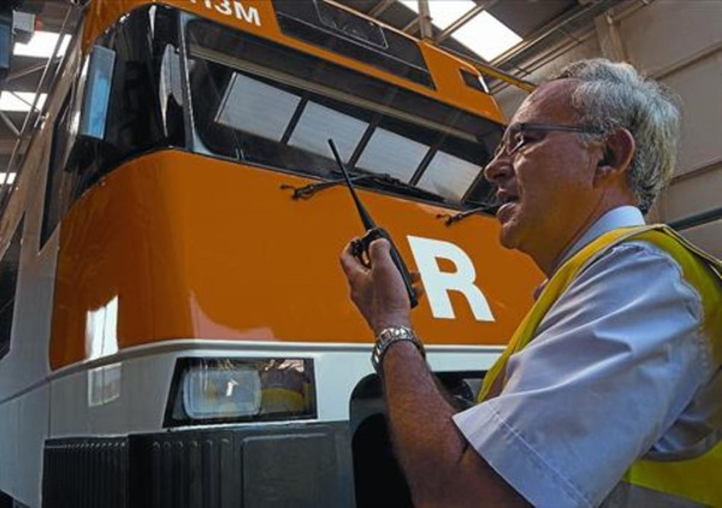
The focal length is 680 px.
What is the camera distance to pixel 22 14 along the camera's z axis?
2.28 meters

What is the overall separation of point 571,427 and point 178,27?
1753mm

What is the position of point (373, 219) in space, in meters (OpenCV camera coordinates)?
(0.04, -0.11, 2.05)

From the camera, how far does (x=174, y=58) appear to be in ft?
6.61

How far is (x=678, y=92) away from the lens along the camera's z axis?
235 inches

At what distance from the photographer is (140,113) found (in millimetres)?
1911

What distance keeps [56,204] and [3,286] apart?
1541 mm

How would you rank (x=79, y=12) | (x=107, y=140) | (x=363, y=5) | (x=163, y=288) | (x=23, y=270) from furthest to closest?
(x=363, y=5) > (x=23, y=270) > (x=79, y=12) > (x=107, y=140) > (x=163, y=288)

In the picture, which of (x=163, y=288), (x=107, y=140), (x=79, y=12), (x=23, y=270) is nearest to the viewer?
(x=163, y=288)

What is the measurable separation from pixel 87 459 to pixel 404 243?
107cm

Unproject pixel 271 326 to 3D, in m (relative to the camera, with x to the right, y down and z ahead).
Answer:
(-0.22, 0.18, 1.65)

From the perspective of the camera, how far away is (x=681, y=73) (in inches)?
237

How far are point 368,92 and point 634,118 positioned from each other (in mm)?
1503

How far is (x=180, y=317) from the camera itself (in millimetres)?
1541

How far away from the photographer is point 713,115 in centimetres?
573

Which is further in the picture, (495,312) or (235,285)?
(495,312)

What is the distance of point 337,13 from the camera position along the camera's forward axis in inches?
104

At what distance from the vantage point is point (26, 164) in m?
3.65

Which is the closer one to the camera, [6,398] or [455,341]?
[455,341]

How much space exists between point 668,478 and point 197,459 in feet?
3.10

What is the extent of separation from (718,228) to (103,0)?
495cm

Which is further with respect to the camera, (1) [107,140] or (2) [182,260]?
(1) [107,140]

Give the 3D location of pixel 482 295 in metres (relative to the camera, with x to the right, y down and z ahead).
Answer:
(0.39, 0.13, 2.19)
